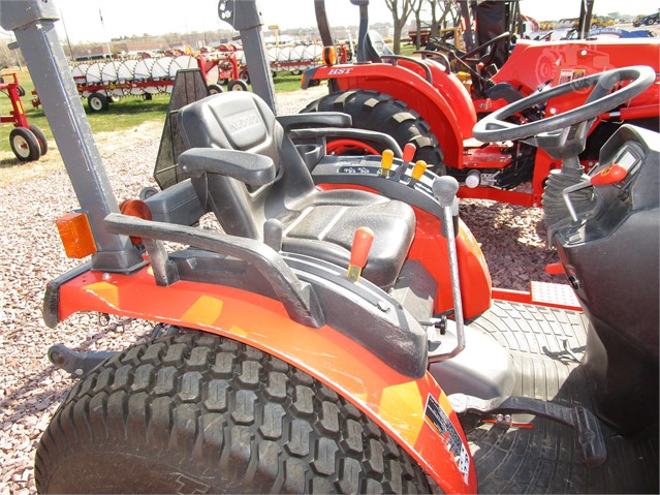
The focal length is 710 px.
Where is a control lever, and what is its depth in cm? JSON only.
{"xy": [449, 207], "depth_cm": 163.4}
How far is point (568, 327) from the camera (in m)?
1.86
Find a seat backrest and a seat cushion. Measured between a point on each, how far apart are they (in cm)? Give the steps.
Seat backrest: pixel (251, 137), depth ≈ 198.8 cm
Seat cushion: pixel (341, 226), depth ≈ 187.8 cm
Offset across the image ≈ 35.7 cm
Depth offset = 198.8 - 187.8 = 11.0 cm
Total distance = sqrt(offset across the image^2 + depth offset^2) = sqrt(35.7^2 + 11.0^2) = 37.4 cm
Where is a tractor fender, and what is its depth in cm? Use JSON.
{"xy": [411, 96], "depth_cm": 319.0}
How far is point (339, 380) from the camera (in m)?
1.27
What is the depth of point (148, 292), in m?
1.44
